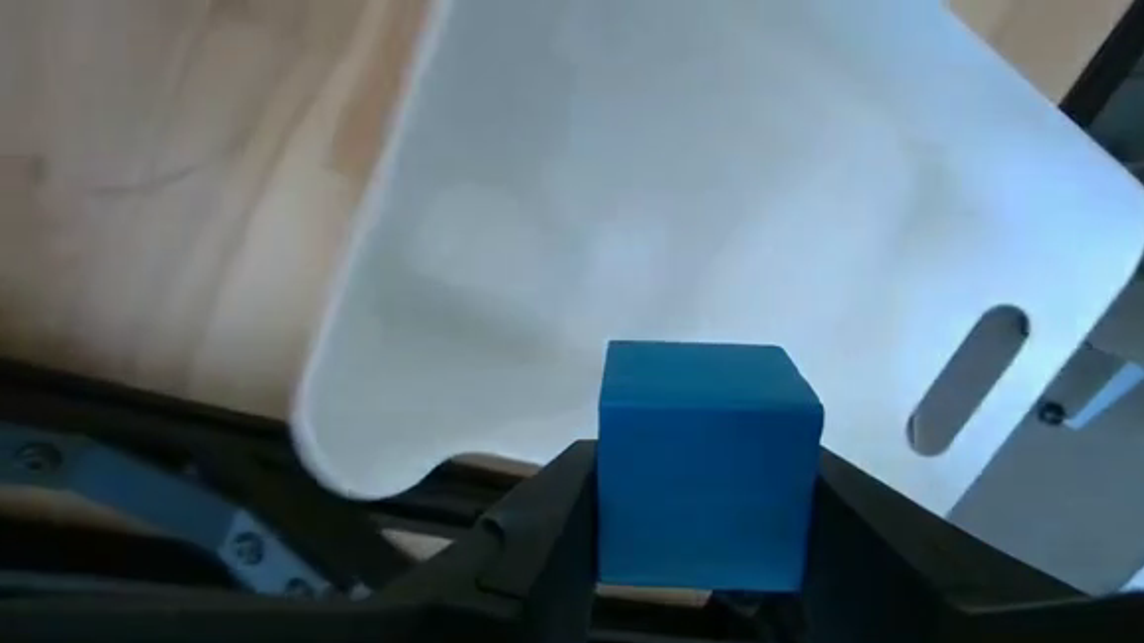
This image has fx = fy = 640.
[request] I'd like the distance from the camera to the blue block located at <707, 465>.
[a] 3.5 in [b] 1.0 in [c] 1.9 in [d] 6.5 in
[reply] a
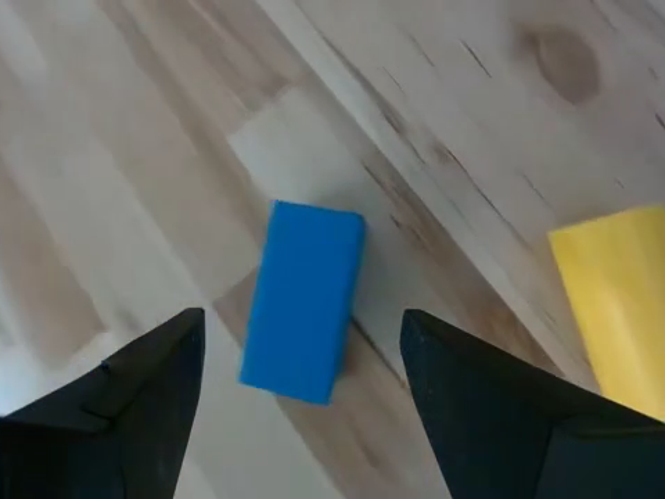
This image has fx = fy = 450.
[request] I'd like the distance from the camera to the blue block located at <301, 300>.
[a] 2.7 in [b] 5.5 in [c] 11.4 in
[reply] b
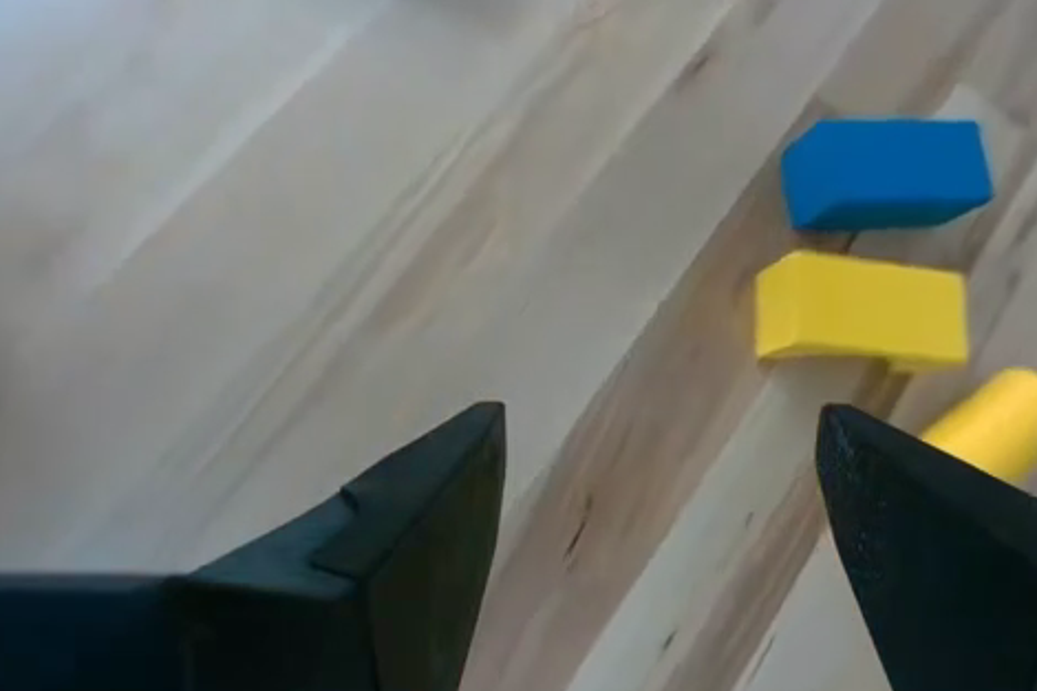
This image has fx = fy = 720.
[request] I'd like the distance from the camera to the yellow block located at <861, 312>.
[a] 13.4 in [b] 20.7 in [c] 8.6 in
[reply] c
